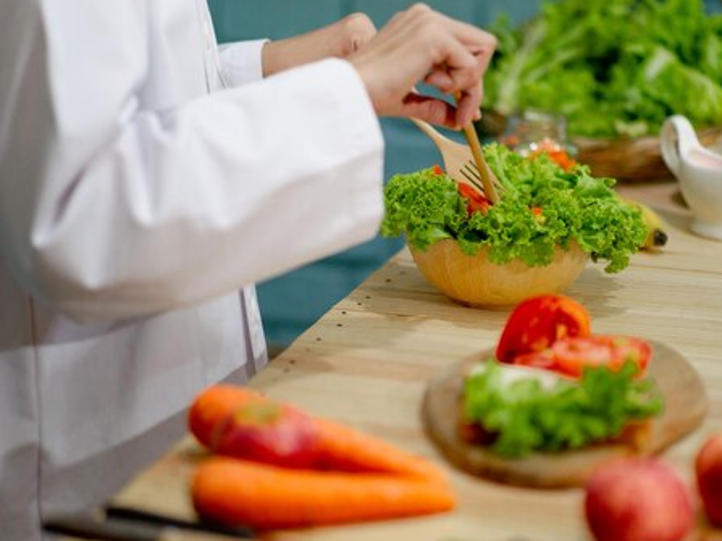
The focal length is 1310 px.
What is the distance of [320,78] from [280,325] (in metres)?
1.87

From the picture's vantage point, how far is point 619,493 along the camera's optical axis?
94cm

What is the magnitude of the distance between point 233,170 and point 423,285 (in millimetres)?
549

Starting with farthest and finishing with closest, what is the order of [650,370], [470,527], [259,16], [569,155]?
[259,16]
[569,155]
[650,370]
[470,527]

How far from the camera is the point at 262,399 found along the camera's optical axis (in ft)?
3.65

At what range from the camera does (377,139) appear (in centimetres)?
122

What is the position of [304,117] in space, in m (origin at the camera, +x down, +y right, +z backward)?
(-0.14, -0.05, -1.18)

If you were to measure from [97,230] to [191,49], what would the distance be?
13.6 inches

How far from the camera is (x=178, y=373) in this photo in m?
1.46

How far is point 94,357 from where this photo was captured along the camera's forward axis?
1.43 m

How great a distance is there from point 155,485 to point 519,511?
297 millimetres

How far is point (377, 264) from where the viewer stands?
9.73 ft

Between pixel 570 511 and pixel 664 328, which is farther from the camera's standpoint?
pixel 664 328

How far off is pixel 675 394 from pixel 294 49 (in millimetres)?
749

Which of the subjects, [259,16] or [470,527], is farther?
[259,16]

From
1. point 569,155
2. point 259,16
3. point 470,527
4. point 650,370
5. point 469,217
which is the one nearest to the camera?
point 470,527

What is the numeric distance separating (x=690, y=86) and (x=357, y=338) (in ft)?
3.14

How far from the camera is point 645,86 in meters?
2.14

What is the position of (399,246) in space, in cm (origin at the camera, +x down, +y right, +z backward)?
(-5, 9, -295)

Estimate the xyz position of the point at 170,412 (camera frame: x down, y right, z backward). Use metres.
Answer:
(0.16, -0.21, -1.47)

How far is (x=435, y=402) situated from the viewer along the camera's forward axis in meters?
1.19

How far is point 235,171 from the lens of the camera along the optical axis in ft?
3.73

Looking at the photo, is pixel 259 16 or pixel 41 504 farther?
pixel 259 16
